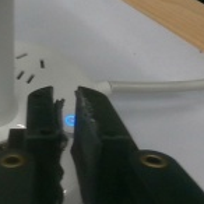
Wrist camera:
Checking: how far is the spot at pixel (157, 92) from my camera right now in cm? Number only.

22.1

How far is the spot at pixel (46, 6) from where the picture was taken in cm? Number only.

26.4

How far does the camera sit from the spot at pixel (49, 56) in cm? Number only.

18.2

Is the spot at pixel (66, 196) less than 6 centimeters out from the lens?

no

